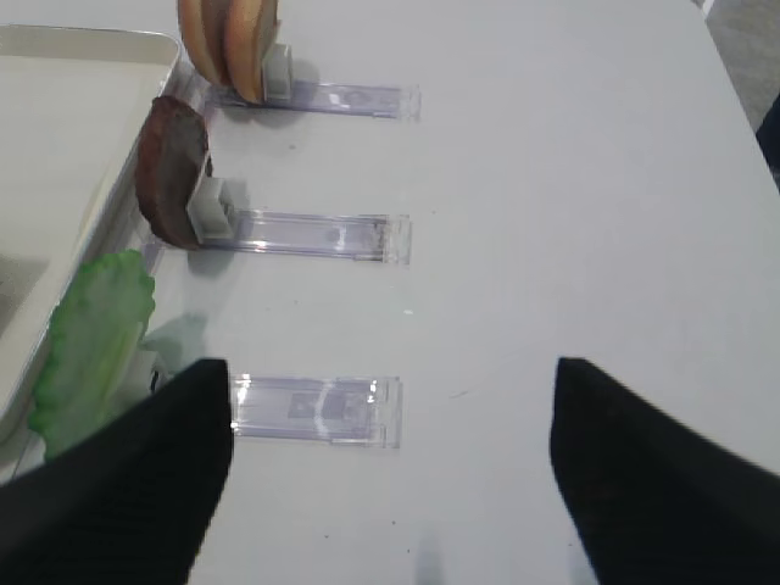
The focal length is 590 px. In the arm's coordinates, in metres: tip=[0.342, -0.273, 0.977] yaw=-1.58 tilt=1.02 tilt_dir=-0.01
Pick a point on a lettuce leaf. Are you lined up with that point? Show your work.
Lettuce leaf: at (92, 347)
Going straight down, the gripper lands at: (384, 579)
Gap right in the picture ≈ -0.131 m
Gap up in the picture ≈ 0.079 m
Picture right, in the arm's axes = (cos(yaw), sin(yaw)) = (cos(-1.58), sin(-1.58)) = (-0.009, -1.000)
Picture up, in the arm's axes = (-sin(yaw), cos(yaw)) = (1.000, -0.009)
Move = gap right × picture right + gap up × picture up = -0.131 × (-0.009, -1.000) + 0.079 × (1.000, -0.009) = (0.080, 0.130) m
Target = tip + move = (0.342, -0.273) + (0.080, 0.130) = (0.422, -0.143) m
Distance to move = √(0.080² + 0.130²) = 0.153 m
Lined up (within 0.02 m)? 0.153 ≥ 0.02, so no
